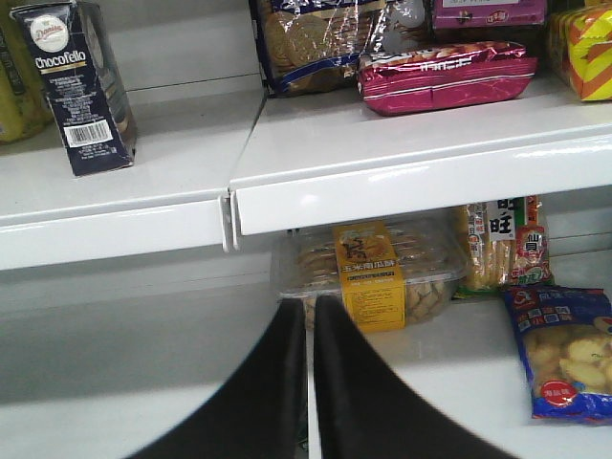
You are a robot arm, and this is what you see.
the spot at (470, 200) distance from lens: 27 cm
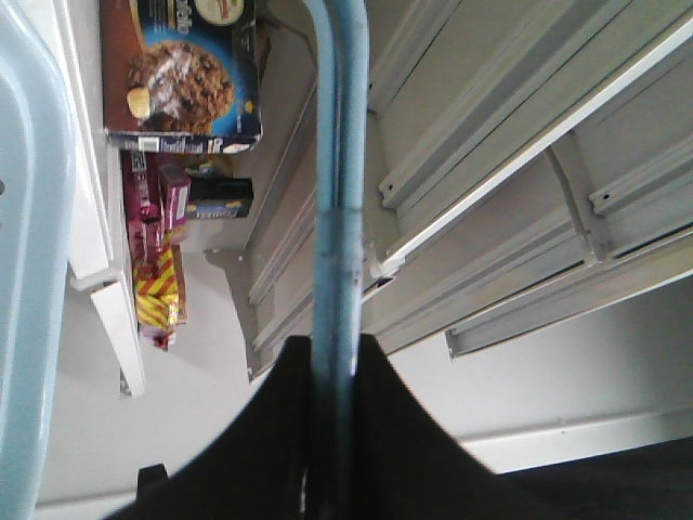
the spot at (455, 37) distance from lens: 49 cm
